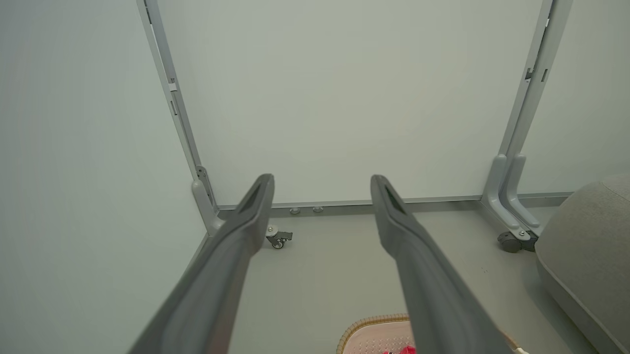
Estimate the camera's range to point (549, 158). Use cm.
75.2
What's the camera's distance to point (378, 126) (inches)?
27.5
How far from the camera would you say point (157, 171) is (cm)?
49.6
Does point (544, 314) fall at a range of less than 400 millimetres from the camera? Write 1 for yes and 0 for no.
0
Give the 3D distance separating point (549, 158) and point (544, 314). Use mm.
493
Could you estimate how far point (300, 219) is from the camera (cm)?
86.9
